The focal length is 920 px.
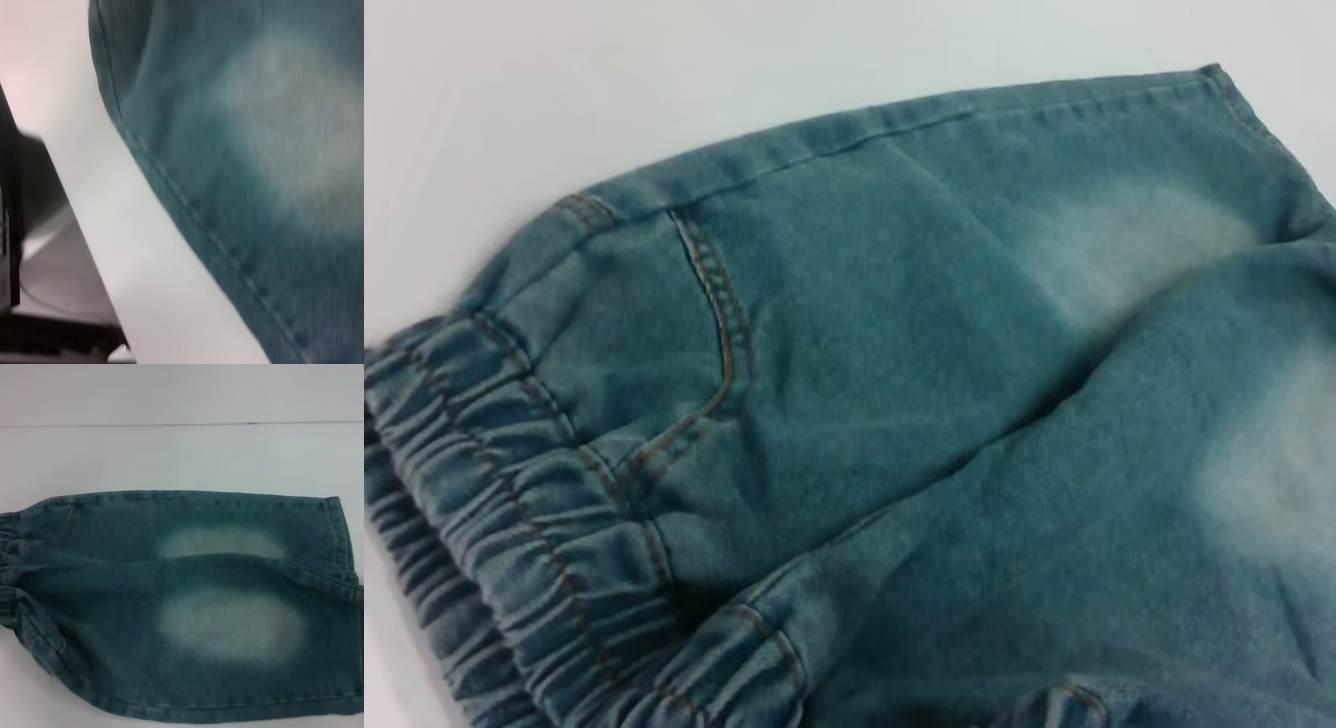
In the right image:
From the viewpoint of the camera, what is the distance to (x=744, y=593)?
227 mm

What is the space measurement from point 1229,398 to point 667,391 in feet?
0.675

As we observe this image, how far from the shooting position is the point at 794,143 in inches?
12.94

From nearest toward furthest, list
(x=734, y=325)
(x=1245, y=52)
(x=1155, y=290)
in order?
(x=734, y=325) < (x=1155, y=290) < (x=1245, y=52)

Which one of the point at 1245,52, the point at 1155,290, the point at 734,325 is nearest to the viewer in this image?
the point at 734,325

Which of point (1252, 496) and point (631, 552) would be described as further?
point (1252, 496)

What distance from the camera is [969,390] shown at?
11.80 inches

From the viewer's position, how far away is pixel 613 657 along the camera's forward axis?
20.9cm

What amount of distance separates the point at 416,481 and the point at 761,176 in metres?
0.152

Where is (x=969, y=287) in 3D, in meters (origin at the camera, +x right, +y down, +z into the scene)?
(0.046, -0.029, 0.327)

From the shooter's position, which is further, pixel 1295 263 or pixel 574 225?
pixel 1295 263

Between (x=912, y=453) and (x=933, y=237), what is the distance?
0.094 metres

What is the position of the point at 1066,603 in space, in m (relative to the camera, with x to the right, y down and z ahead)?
(0.066, 0.068, 0.270)

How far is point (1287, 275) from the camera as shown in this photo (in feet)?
1.265

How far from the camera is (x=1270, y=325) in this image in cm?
36.9

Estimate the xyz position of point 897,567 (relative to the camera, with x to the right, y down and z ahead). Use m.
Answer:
(0.016, 0.054, 0.249)

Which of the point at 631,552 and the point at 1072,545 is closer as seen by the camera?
the point at 631,552

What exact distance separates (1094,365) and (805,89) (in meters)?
0.149

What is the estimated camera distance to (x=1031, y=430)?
0.293m

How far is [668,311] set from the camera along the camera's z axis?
26.8 centimetres

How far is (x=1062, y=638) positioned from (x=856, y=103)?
0.212m

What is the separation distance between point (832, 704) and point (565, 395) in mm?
103

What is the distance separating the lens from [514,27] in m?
0.306
